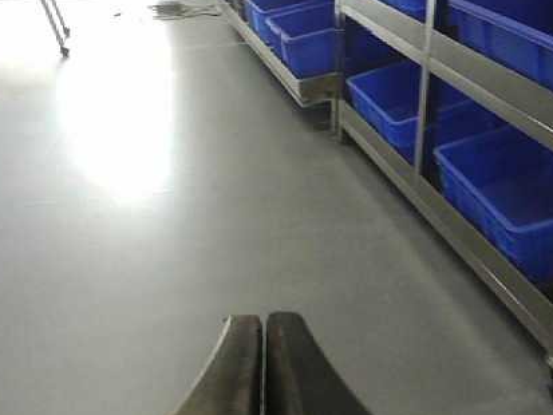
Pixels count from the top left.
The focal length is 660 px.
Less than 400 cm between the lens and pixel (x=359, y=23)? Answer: yes
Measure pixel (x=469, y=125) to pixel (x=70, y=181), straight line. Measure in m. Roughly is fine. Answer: Close to 1.34 m.
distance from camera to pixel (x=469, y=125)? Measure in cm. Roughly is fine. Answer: Pixel (x=469, y=125) sits about 185 cm away.
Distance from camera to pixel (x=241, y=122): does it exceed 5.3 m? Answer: no
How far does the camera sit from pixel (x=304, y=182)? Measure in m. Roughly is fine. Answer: I'd say 2.25 m.
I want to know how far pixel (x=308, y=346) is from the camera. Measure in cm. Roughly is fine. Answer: Estimated at 10 cm.
